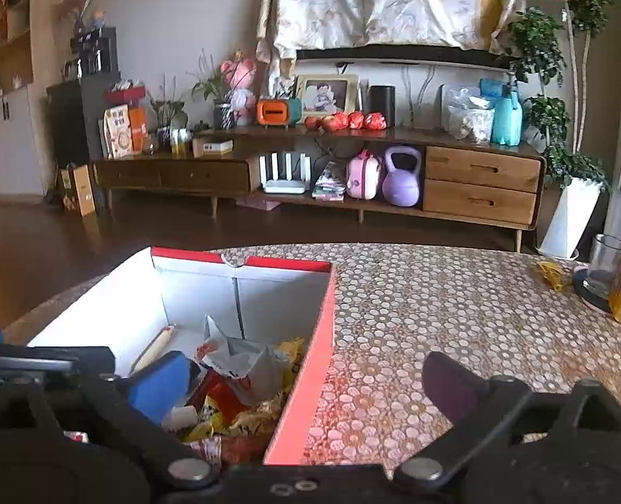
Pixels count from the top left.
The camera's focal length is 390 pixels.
(1) For this image, determine the depth of the patterned tabletop at (500, 327).
Solution: Roughly 42 cm
(2) I need the actual distance from the spot at (257, 78) to the patterned tabletop at (500, 327), not the on-screen one.
Solution: Roughly 183 cm
(3) Along the viewing direction, how far away is the spot at (529, 271)?
Solution: Roughly 53 cm
(4) The spot at (218, 217) nearer to the lens than the spot at (412, 263)?
Solution: No
(5) What is the range offset of the spot at (134, 29) behind the spot at (346, 313)?
Solution: Roughly 157 cm
(6) How far apart, point to point, are the spot at (346, 313) and the spot at (218, 217)?
Solution: Roughly 169 cm
